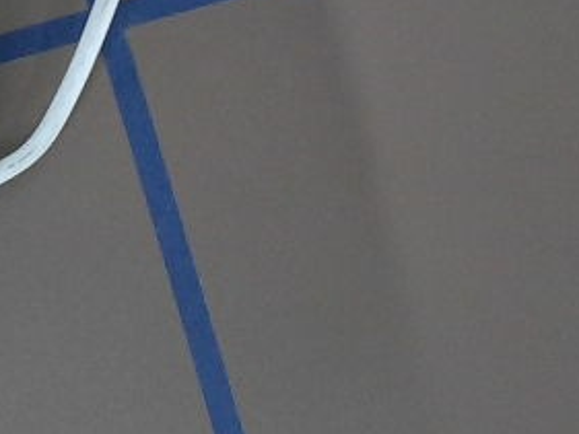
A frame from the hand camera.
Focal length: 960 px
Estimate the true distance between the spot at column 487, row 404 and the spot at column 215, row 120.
The distance from the spot at column 487, row 404 to the spot at column 215, row 120 is 13.7 cm.
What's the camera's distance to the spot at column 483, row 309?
The spot at column 483, row 309 appears at a camera distance of 34.1 cm.
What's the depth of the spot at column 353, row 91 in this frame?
The depth at the spot at column 353, row 91 is 32.9 cm.
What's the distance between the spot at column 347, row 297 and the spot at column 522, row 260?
The spot at column 347, row 297 and the spot at column 522, row 260 sit about 6.2 cm from each other.
